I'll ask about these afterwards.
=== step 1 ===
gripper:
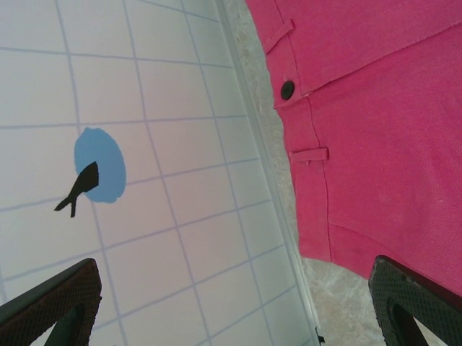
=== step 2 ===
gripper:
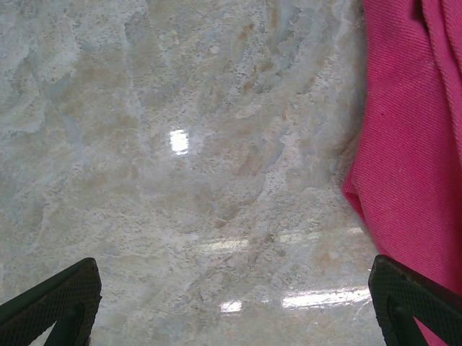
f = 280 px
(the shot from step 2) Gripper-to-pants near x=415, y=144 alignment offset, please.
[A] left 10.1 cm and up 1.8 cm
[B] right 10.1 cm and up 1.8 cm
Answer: [B] right 10.1 cm and up 1.8 cm
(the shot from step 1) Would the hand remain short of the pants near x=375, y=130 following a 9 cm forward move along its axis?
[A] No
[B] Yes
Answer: [B] Yes
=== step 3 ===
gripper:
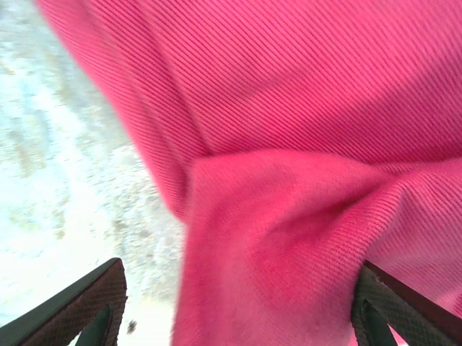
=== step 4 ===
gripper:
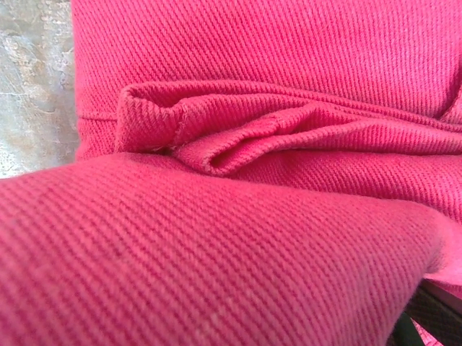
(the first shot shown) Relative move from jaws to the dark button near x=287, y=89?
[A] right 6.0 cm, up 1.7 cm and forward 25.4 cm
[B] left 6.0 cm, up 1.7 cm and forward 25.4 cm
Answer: [A] right 6.0 cm, up 1.7 cm and forward 25.4 cm
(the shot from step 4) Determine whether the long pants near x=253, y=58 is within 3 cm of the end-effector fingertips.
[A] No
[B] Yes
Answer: [A] No
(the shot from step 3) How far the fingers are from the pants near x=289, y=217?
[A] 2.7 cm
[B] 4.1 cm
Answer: [A] 2.7 cm
